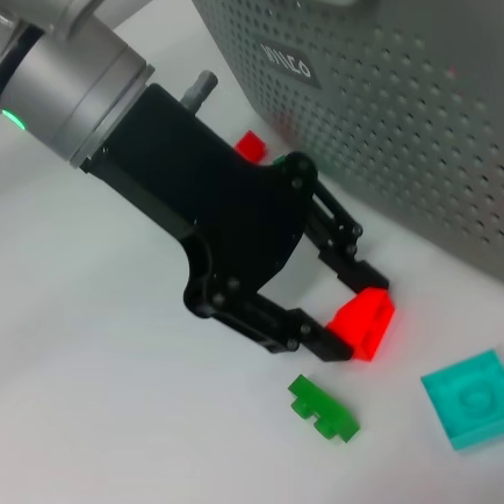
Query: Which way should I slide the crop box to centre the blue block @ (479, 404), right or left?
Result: right
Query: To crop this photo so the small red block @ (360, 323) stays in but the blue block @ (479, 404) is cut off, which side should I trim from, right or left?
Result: right
